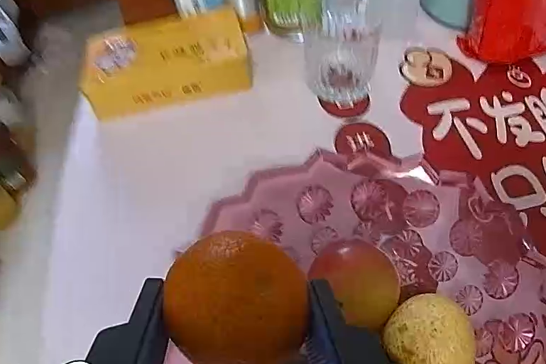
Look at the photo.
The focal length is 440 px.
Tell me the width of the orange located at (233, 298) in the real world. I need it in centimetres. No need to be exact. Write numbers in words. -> Four centimetres.
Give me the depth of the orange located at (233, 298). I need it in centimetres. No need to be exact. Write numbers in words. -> Ten centimetres.
